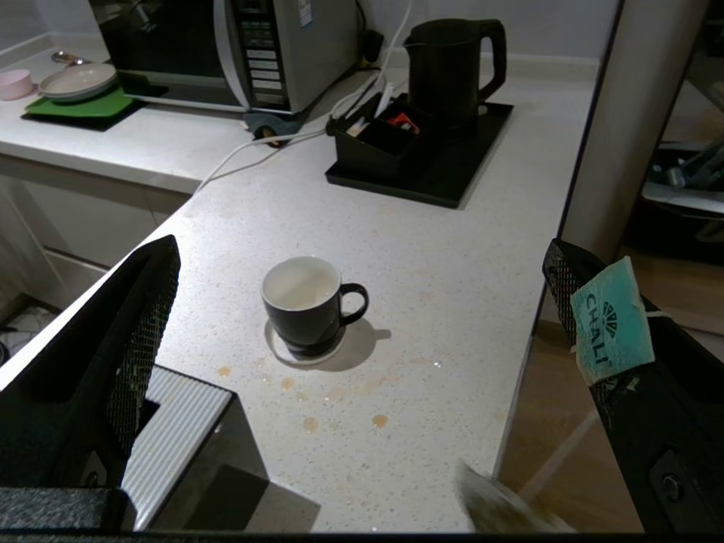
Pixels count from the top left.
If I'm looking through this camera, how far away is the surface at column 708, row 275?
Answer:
182.4 cm
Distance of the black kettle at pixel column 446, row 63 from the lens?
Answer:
83.1 cm
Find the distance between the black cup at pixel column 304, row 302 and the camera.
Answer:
55.0 cm
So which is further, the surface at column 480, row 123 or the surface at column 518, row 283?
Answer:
the surface at column 480, row 123
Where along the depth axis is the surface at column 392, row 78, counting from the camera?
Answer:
113.4 cm
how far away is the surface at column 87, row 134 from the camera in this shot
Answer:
108.7 cm
